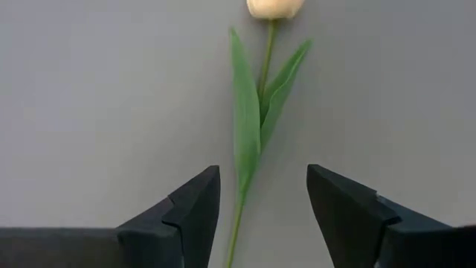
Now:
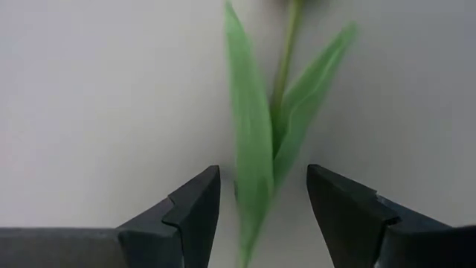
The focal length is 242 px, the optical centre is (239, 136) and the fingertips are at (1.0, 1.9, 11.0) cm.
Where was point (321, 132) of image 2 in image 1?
[293, 125]
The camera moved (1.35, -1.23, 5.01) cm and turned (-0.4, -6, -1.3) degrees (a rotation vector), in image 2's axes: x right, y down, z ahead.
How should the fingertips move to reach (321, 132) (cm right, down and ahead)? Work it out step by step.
In image 1: (293, 125)
Lens distortion: small
With the camera's turn undone = (293, 125) rotated by (0.4, 6, 1.3) degrees = (321, 125)
Disparity in y = 125 - 132 = -7 px, too small to triangulate
Depth ~ 11.1 cm
Right of the camera = (x - centre x) * depth / focal length = (321 - 239) * 11.1 / 242 = 3.8 cm
Down from the camera = (y - centre y) * depth / focal length = (132 - 136) * 11.1 / 242 = -0.2 cm
From the fingertips = (right, down, depth) - fingertips = (3.8, -0.2, 11.1) - (1.0, 1.9, 11.0) = (2.8, -2.1, 0.1) cm
Between the fingers? no
